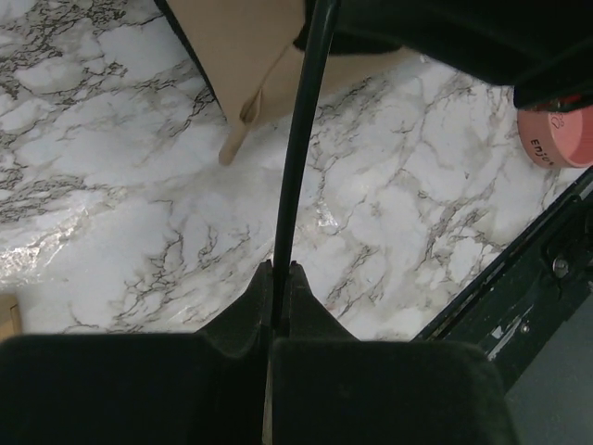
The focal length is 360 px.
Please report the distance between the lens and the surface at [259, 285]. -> Maybe 11.7 centimeters.
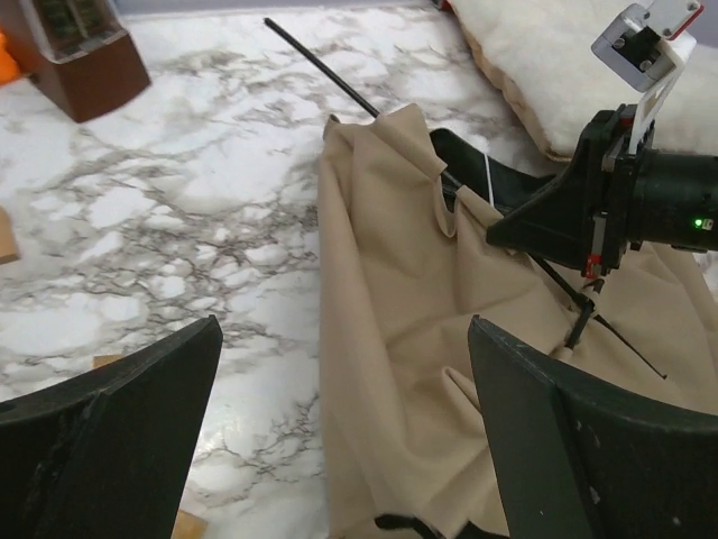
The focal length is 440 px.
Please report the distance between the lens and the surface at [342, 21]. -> Maybe 59.4 centimeters.
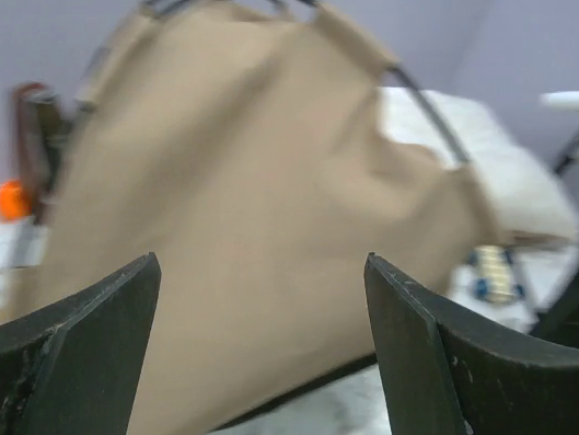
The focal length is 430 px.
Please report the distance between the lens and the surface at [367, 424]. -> Maybe 48.5 centimeters.
